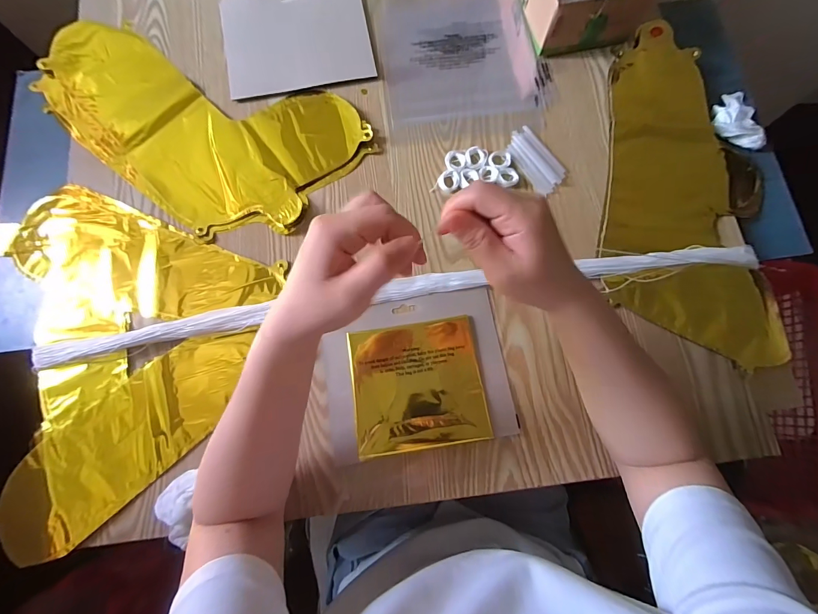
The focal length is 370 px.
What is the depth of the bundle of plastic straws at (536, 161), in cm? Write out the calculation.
Opposite edges: (512, 132), (558, 185)
Real size: about 8.6 cm
Size in pixels = sqrt((558 - 512)^2 + (185 - 132)^2) = 70 px
Depth = focal length * real size / size in pixels = 370 * 8.6 / 70 = 45.5 cm
